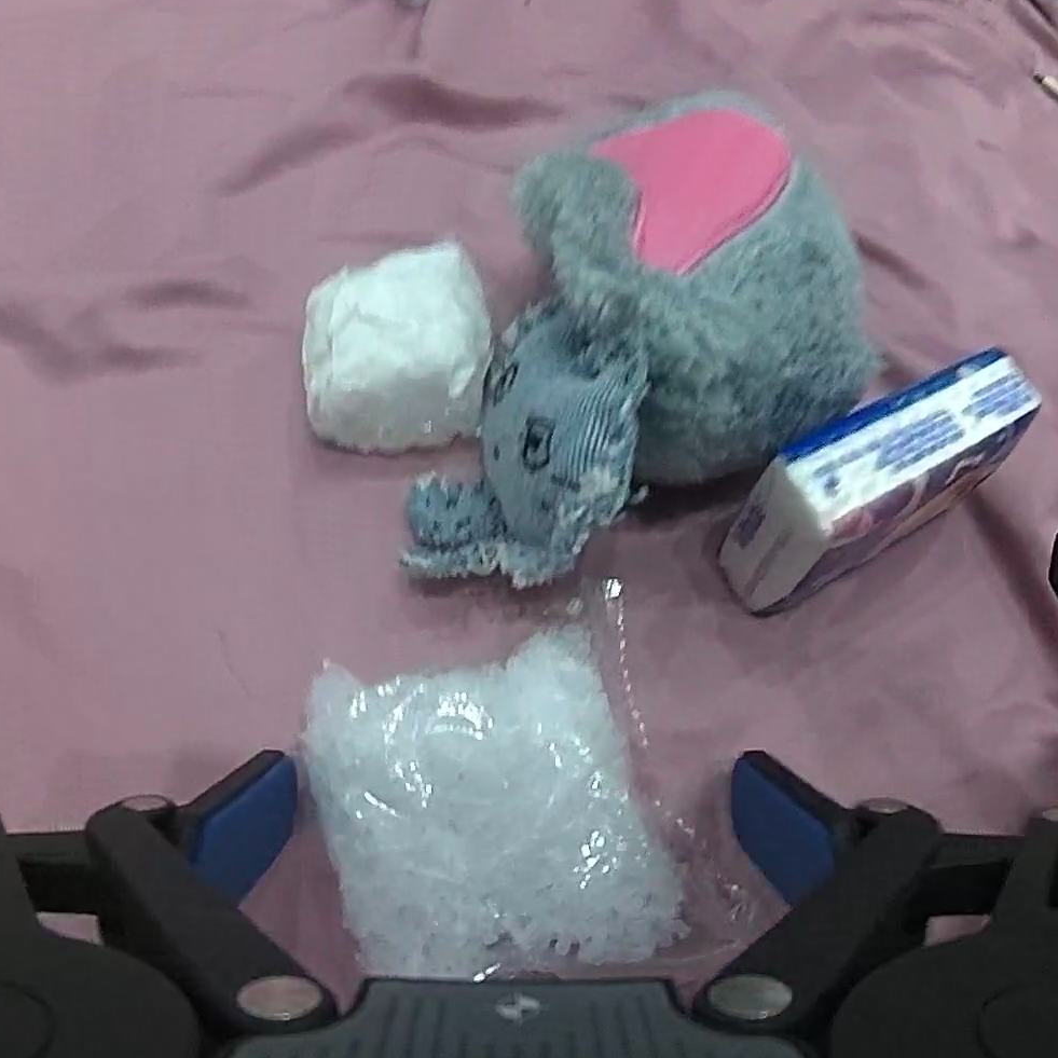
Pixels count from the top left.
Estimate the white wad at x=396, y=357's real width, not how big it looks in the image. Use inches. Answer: It measures about 1.7 inches.
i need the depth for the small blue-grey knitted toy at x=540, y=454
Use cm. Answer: Maybe 14.3 centimetres.
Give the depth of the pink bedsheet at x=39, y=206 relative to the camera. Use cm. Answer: Somewhere near 20.6 centimetres.
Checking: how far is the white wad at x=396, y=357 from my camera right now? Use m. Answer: The depth is 0.166 metres.
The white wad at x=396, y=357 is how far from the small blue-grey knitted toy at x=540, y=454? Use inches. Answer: Roughly 1.8 inches in a straight line.
